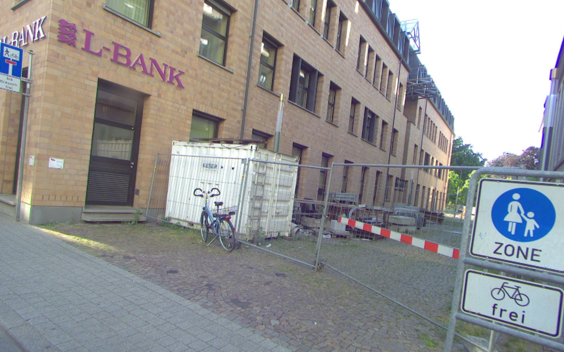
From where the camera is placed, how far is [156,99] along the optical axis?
9.83 metres

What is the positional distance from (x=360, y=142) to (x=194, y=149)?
1537 cm

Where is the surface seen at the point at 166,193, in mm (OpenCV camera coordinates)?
(-3500, 526, 10176)

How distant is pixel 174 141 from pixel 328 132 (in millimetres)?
10594

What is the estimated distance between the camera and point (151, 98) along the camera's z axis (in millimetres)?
9705

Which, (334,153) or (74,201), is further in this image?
(334,153)

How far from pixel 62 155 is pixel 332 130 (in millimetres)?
13895

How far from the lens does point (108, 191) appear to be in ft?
30.2

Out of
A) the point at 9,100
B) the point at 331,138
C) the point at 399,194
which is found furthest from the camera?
the point at 399,194

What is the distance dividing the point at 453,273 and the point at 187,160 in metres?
7.25

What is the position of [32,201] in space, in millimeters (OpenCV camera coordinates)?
(-5583, 545, 7473)

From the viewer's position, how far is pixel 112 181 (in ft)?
30.3

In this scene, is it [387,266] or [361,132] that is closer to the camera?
[387,266]

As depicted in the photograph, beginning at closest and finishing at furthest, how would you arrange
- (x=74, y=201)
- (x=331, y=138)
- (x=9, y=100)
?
(x=74, y=201)
(x=9, y=100)
(x=331, y=138)

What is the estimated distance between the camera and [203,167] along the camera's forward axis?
9.05m

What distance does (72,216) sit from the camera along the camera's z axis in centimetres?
813

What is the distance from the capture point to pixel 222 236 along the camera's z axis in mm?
7006

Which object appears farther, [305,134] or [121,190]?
[305,134]

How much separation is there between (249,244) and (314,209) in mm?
7435

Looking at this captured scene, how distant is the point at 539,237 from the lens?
236cm

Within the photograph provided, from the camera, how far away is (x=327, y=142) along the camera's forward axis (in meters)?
18.6

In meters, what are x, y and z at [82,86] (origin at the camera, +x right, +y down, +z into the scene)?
(-4.81, -2.07, 8.20)

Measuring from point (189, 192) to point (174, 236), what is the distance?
4.92 feet
